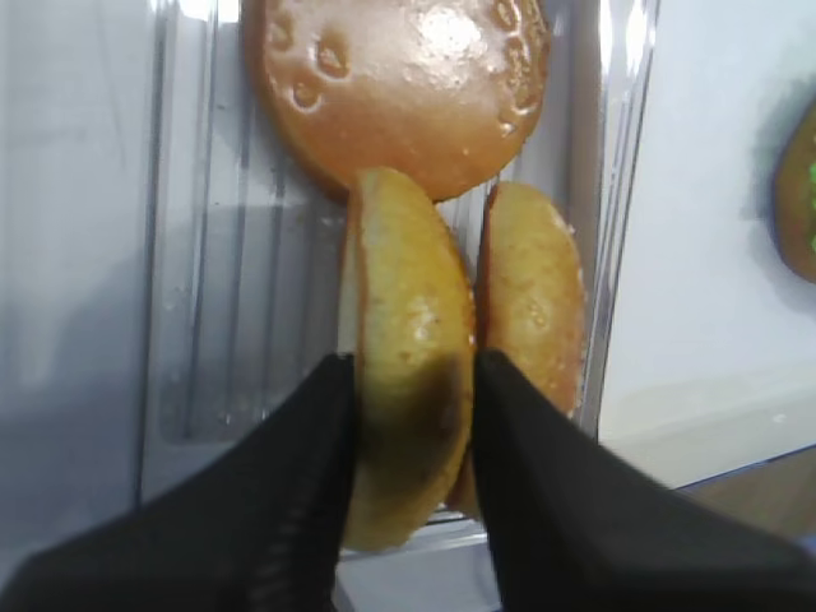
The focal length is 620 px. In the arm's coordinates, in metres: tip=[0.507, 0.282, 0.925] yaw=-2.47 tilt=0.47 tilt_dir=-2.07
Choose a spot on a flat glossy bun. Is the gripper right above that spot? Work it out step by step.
Flat glossy bun: at (395, 91)
Spot straight below the gripper: (415, 420)
Gap right in the picture ≈ 0.024 m, after correcting for the viewing angle (in raw pixels, the point is left of the landing spot)
Gap up in the picture ≈ 0.068 m
Picture right, in the arm's axes = (cos(yaw), sin(yaw)) = (cos(-2.47), sin(-2.47)) = (-0.783, -0.622)
Picture up, in the arm's axes = (-sin(yaw), cos(yaw)) = (0.622, -0.783)
Move = gap right · picture right + gap up · picture up = 0.024 · (-0.783, -0.622) + 0.068 · (0.622, -0.783) = (0.024, -0.068) m
New position = tip + move = (0.507, 0.282) + (0.024, -0.068) = (0.531, 0.214) m
Length of the move = √(0.024² + (-0.068)²) = 0.072 m
Lined up (within 0.02 m)? 0.072 ≥ 0.02, so no
